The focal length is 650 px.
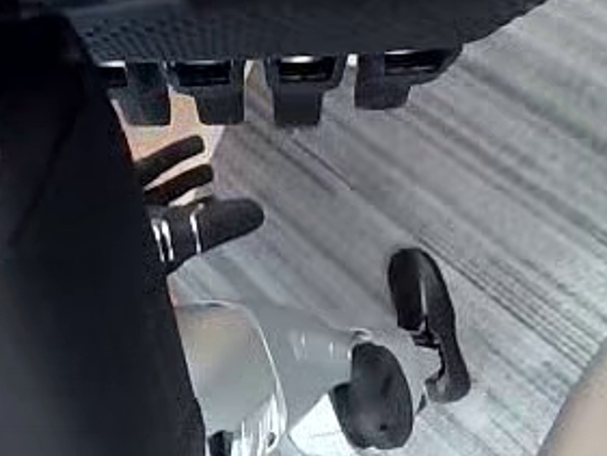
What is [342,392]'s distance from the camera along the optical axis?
1.727 feet

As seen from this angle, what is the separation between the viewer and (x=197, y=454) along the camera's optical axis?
0.079 m

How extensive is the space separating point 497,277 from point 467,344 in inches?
3.59

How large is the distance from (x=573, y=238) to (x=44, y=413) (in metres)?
0.729

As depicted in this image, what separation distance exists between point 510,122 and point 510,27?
10.0 centimetres

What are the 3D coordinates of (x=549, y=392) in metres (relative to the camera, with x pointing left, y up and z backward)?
(-0.268, -0.182, -0.753)

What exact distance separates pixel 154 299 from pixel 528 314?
74.2cm

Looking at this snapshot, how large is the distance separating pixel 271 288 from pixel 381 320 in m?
0.182

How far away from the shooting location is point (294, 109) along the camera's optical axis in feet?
0.400

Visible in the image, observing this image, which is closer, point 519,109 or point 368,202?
point 519,109

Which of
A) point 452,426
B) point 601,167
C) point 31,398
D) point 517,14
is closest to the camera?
point 31,398

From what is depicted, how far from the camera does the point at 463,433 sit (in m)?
0.815

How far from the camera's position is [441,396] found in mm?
797

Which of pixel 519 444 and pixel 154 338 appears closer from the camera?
pixel 154 338

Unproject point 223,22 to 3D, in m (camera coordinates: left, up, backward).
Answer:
(0.008, 0.021, -0.065)

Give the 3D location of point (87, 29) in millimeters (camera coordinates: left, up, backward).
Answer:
(21, 19, -62)

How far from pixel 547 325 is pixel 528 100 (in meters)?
0.244

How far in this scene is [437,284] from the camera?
79.9 centimetres

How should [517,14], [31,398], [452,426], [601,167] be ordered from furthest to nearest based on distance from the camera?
[452,426] > [601,167] > [517,14] > [31,398]

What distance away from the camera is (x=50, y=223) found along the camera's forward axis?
0.172ft

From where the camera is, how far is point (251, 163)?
3.114ft

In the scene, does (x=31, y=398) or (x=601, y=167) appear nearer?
(x=31, y=398)

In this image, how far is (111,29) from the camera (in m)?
0.062
